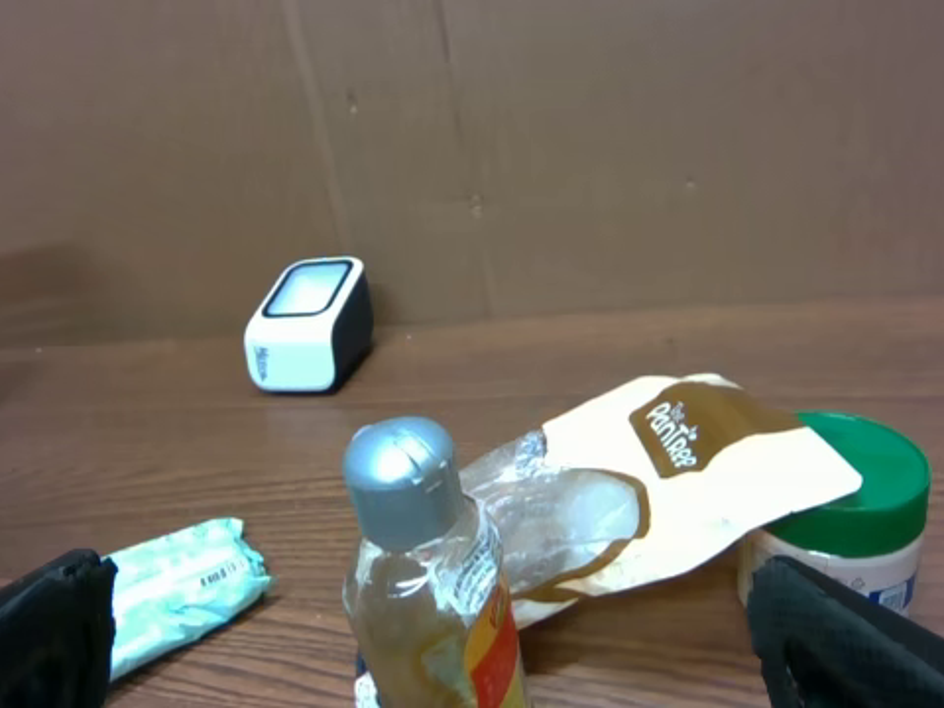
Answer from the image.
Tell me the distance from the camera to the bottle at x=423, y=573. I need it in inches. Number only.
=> 6.9
